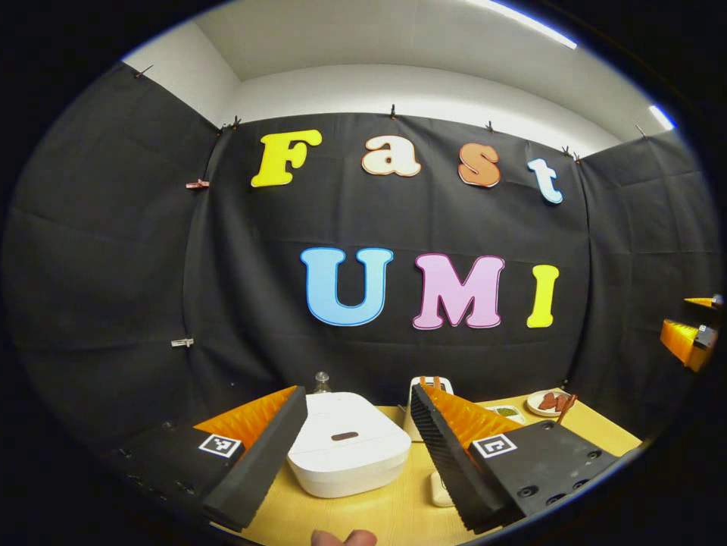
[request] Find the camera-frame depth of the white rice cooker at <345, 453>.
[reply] about 0.305 meters
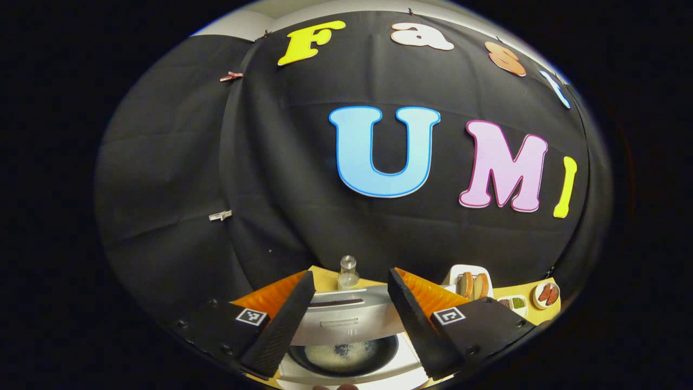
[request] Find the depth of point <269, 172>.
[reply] about 0.594 meters
